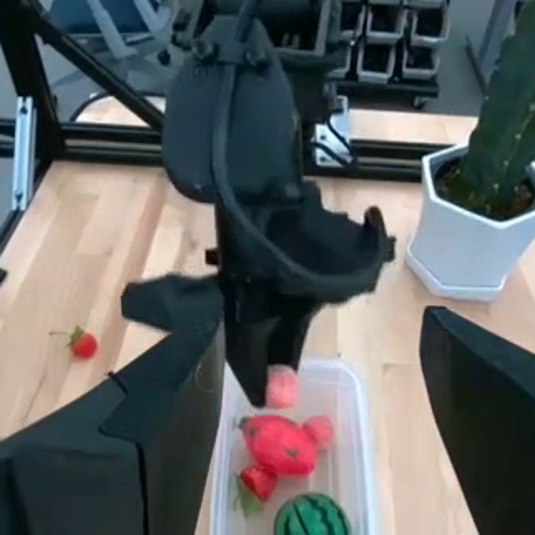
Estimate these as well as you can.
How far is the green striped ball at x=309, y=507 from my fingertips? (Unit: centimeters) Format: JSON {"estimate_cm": 36.1}
